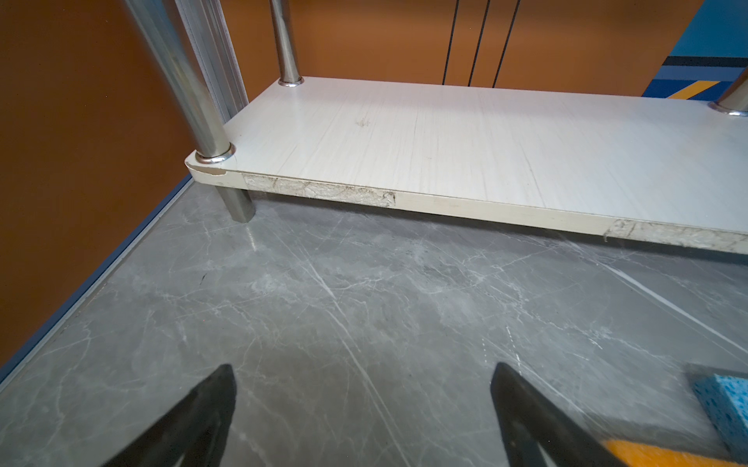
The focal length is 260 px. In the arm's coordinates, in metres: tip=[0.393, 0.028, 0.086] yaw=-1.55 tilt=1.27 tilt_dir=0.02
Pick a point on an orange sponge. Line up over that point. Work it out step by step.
Orange sponge: pixel (655, 454)
Going straight down, the gripper lands at: (362, 430)
Error right in the image ≈ 0.135 m
Error up in the image ≈ -0.014 m
Image right, in the arm's axes = (cos(yaw), sin(yaw)) = (cos(-1.55), sin(-1.55)) = (0.021, -1.000)
Image up, in the arm's axes = (-sin(yaw), cos(yaw)) = (1.000, 0.021)
Move = error right × image right + error up × image up = 0.135 × (0.021, -1.000) + (-0.014) × (1.000, 0.021) = (-0.011, -0.135) m
Target = tip + move = (0.393, 0.028) + (-0.011, -0.135) = (0.382, -0.107) m
Distance to move = √((-0.011)² + (-0.135)²) = 0.135 m
Lined up before moving (within 0.02 m)? 0.135 ≥ 0.02, so no
